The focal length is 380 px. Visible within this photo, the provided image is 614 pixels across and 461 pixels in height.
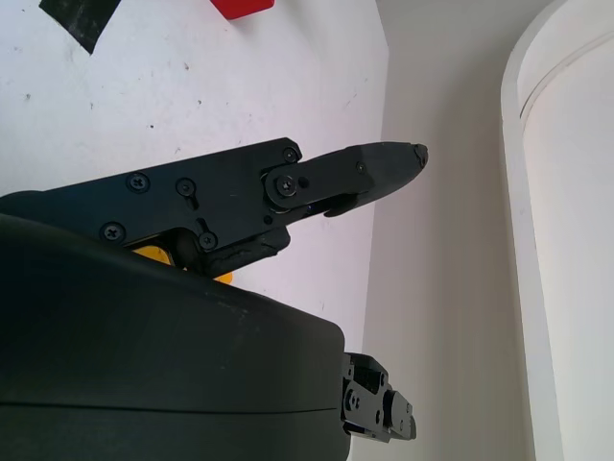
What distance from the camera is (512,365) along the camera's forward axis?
498 mm

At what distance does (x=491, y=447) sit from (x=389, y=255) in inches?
11.58

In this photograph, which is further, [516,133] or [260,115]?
[516,133]

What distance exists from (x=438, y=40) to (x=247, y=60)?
22.93 inches

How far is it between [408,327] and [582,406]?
0.230m

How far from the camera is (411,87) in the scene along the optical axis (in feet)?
2.444

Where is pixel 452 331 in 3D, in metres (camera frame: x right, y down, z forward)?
(0.199, 0.145, 0.544)

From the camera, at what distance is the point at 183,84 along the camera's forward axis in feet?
0.872

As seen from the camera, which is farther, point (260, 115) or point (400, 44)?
point (400, 44)

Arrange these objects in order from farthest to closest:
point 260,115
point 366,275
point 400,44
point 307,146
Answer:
point 400,44 > point 366,275 > point 307,146 > point 260,115

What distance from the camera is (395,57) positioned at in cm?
79.2

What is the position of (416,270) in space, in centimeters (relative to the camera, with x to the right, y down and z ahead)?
(16.1, 6.1, 59.7)

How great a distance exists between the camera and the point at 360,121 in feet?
1.999

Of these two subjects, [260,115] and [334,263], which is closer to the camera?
[260,115]

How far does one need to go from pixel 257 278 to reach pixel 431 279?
335 millimetres

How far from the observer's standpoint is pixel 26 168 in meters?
0.175

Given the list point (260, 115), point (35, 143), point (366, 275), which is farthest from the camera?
point (366, 275)

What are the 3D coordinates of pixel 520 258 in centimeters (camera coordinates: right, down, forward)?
(24.2, 3.2, 44.1)

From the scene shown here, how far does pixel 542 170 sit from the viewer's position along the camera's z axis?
0.589 meters

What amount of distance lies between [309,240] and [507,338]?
0.312m

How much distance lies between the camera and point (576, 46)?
62.8 cm

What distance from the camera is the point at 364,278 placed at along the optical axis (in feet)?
1.982

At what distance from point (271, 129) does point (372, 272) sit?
331 mm
